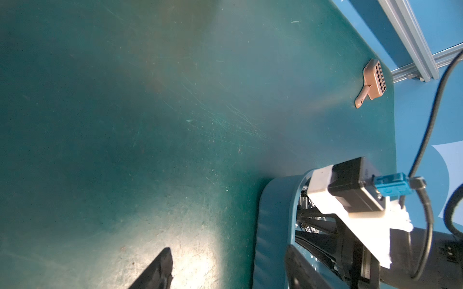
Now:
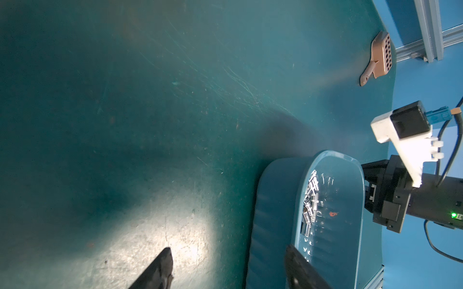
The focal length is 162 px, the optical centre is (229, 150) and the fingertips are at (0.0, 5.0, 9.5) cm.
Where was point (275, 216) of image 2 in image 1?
[274, 228]
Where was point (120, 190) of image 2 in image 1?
[146, 204]
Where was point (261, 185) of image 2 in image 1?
[262, 201]
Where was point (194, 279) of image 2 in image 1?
[204, 286]
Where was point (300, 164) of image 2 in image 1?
[292, 180]
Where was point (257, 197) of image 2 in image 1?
[259, 212]
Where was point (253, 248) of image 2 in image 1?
[257, 259]
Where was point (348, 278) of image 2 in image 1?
out of view
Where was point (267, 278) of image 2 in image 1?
[269, 286]
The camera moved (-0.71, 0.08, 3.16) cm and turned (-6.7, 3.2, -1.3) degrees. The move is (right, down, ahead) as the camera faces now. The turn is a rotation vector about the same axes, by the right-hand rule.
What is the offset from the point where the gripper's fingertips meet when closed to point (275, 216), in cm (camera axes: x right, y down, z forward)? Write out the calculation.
Match in image 1: (274, 228)
Lens distortion: small
With the camera's turn undone = (274, 228) rotated by (6.7, -3.2, 1.3) degrees = (261, 206)
Disparity in x = 261 - 275 = -14 px
Pixels from centre = 261 - 229 = 32 px
Depth = (focal length * move right - pixels from centre * move ahead) / disparity = (162 * (-0.71) - 32 * 3.16) / (-14) = (-115.02 - 101.12) / (-14) = -216.14 / (-14) = 15.4 cm
Right of the camera: about 4.4 cm
Down from the camera: about 5.9 cm
Offset = (right, down, depth) - fingertips = (4.4, 5.9, 15.4) - (0.0, 5.0, 9.5) = (4.4, 0.9, 5.9) cm
Between the fingers? no
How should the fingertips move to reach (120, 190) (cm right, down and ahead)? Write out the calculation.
Match in image 1: (146, 204)
Lens distortion: small
With the camera's turn undone = (146, 204) rotated by (6.7, -3.2, 1.3) degrees = (136, 183)
Disparity in x = 136 - 120 = 16 px
Pixels from centre = 136 - 229 = -93 px
Depth = (focal length * move right - pixels from centre * move ahead) / disparity = (162 * (-0.71) - (-93) * 3.16) / 16 = (-115.02 - (-293.88)) / 16 = 178.86 / 16 = 11.2 cm
Right of the camera: about -7.5 cm
Down from the camera: about 2.6 cm
Offset = (right, down, depth) - fingertips = (-7.5, 2.6, 11.2) - (0.0, 5.0, 9.5) = (-7.5, -2.4, 1.7) cm
Between the fingers? no
